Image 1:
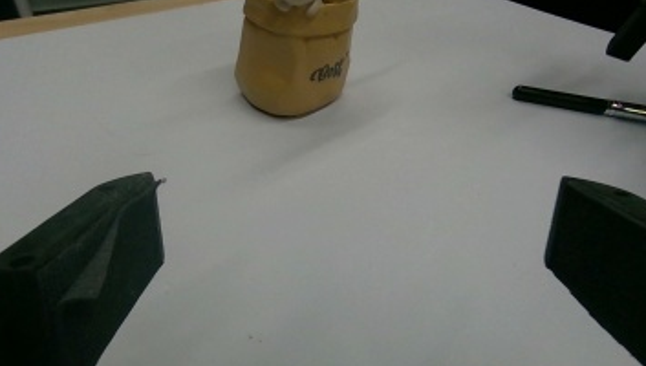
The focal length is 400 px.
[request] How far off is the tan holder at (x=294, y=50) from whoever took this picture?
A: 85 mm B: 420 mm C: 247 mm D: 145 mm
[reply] C
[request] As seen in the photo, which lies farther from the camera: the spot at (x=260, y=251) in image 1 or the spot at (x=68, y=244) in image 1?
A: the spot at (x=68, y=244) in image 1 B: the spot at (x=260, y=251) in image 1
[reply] B
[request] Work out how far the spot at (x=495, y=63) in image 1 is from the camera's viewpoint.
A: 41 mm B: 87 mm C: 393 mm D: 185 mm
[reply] C
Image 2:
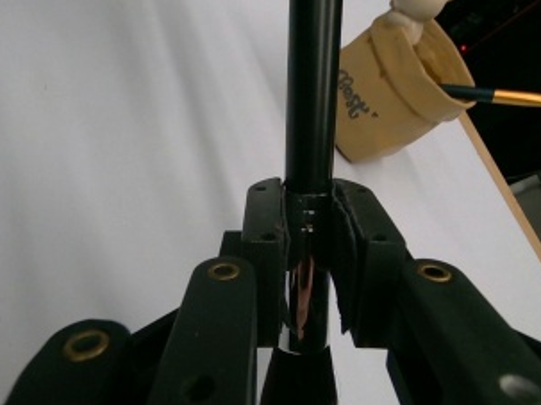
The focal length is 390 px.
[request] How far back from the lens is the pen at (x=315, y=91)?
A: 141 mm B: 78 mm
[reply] B
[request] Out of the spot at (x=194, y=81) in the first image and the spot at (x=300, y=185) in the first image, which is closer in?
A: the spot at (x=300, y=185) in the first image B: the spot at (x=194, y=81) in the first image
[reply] A
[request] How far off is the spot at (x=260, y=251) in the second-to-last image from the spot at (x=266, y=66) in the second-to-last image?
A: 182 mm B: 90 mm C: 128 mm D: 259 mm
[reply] C
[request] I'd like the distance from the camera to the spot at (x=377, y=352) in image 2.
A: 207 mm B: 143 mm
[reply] A
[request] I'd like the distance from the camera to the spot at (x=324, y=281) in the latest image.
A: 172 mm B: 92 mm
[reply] B
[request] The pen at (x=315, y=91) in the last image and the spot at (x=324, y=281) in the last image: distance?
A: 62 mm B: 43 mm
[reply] B
